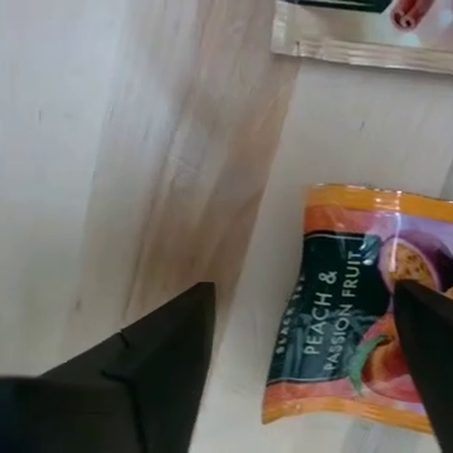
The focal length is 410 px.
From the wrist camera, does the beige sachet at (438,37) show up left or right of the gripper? Right
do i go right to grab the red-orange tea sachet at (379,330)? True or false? True
